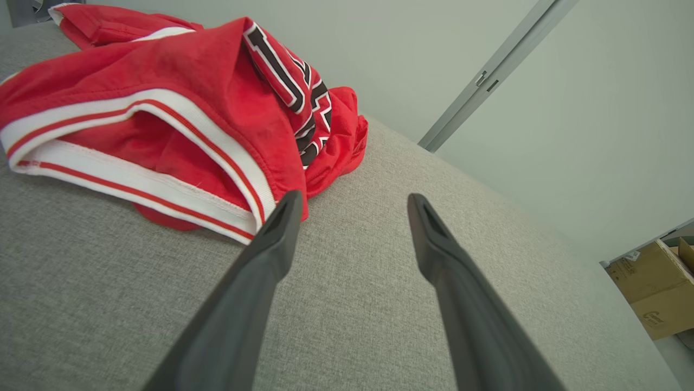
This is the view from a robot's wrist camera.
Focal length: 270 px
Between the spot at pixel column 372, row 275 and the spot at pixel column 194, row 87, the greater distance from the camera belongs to the spot at pixel column 372, row 275.
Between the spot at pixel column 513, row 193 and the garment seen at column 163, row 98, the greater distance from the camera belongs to the spot at pixel column 513, row 193.
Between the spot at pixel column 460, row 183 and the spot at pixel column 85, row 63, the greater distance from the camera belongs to the spot at pixel column 460, row 183.
